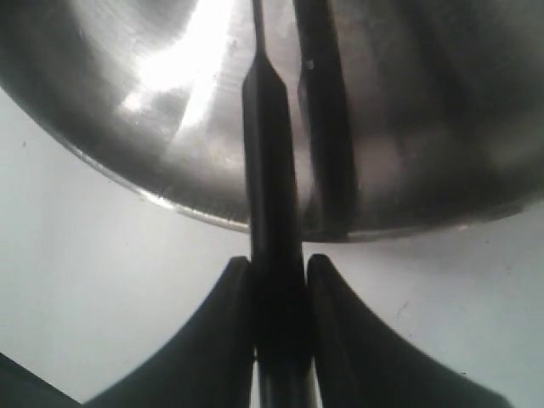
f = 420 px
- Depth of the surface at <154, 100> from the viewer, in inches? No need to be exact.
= 6
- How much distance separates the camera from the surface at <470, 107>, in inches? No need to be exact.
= 4
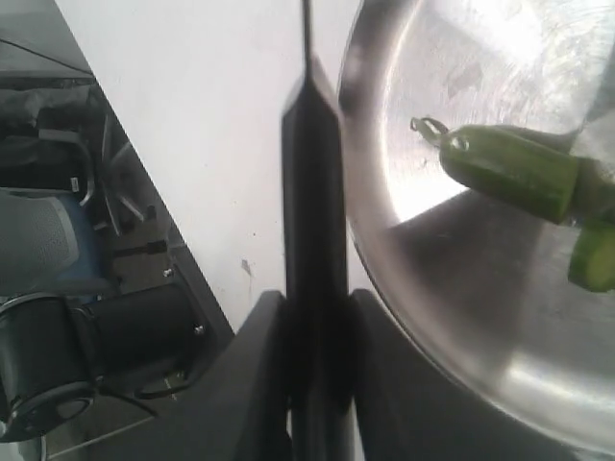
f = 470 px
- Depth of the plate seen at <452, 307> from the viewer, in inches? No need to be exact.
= 9
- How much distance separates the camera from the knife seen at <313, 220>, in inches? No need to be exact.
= 4
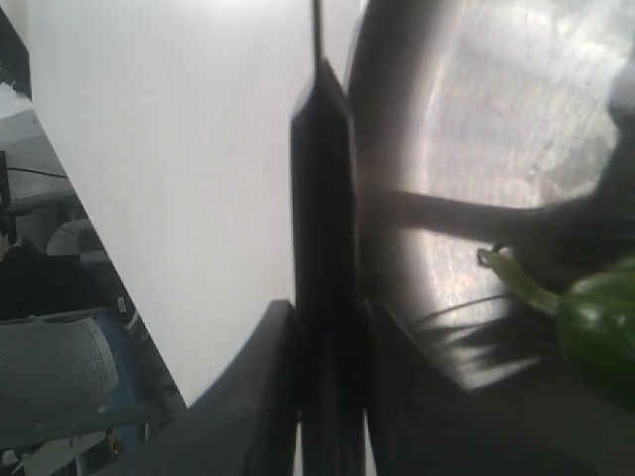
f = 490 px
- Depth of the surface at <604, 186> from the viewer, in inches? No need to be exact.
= 4
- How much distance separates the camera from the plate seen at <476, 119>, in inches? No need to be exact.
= 5
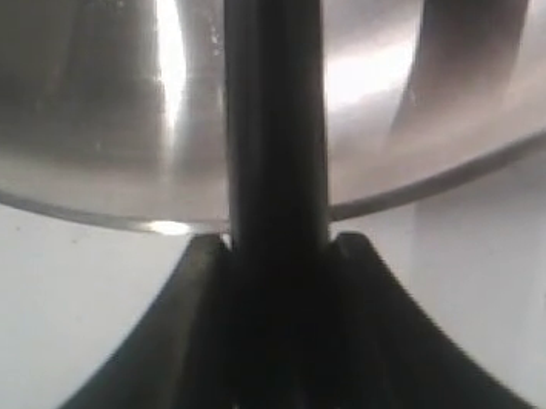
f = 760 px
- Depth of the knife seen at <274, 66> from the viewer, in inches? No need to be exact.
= 4
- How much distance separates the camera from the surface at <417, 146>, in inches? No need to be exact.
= 5
